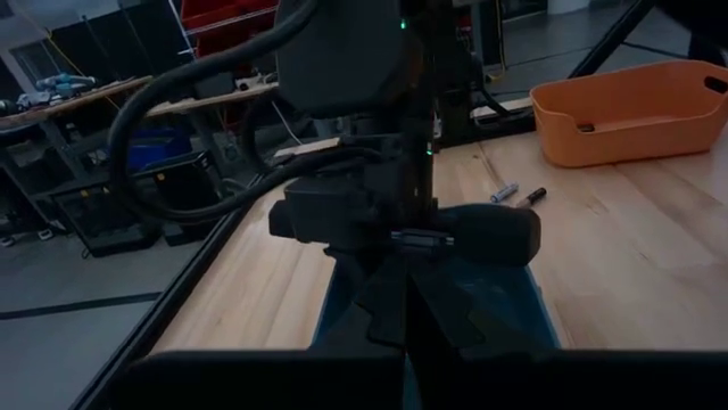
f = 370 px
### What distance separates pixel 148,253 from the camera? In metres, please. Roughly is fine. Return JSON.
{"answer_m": 2.5}

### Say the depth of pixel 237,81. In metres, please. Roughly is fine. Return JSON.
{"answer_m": 2.8}

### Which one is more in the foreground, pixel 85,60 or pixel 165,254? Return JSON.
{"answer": "pixel 165,254"}

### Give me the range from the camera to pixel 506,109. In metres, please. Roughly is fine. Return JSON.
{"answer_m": 0.6}

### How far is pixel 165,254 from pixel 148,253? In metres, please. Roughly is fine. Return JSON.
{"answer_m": 0.2}

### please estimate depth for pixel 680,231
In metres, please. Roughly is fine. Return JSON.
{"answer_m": 0.3}

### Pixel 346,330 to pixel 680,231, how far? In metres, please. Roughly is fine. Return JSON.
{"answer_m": 0.4}

